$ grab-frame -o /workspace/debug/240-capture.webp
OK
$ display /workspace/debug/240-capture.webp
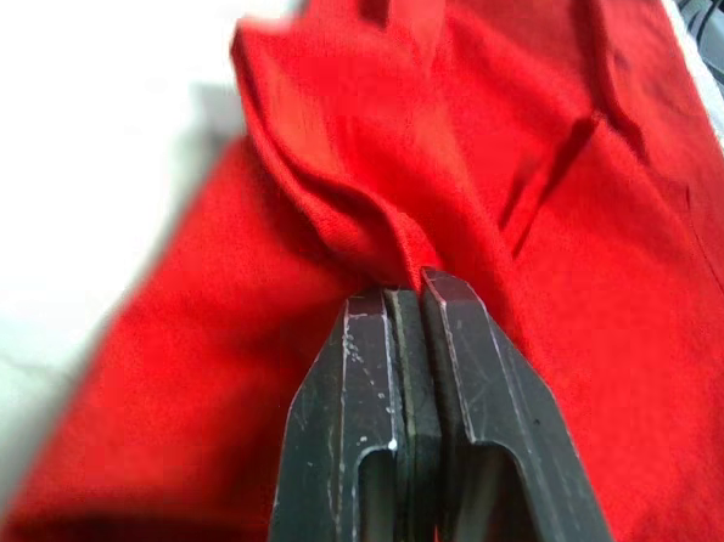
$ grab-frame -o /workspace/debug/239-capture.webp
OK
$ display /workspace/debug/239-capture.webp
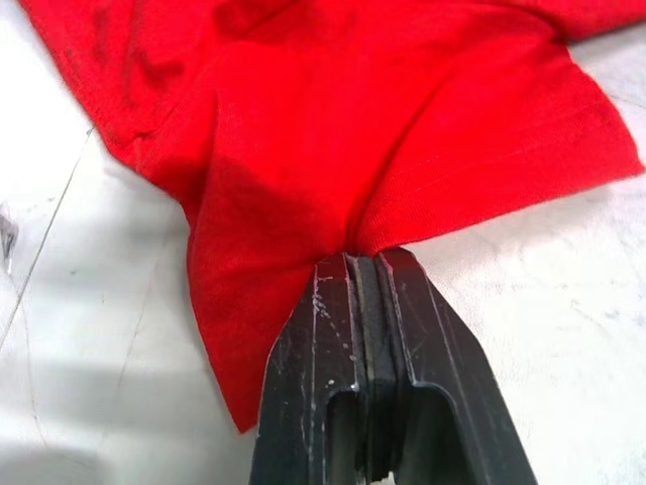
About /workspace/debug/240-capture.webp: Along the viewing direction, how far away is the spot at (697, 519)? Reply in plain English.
Roughly 0.110 metres.
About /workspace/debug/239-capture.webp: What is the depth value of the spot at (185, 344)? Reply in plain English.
That's 0.104 metres.
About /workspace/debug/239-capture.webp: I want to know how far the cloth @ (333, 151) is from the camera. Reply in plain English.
Roughly 0.104 metres.
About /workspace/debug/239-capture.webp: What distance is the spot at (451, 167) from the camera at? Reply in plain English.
I'd say 0.097 metres.
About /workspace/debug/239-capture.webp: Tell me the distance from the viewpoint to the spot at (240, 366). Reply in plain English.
Its depth is about 0.091 metres.
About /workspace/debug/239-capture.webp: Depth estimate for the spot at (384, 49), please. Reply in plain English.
The depth is 0.115 metres.
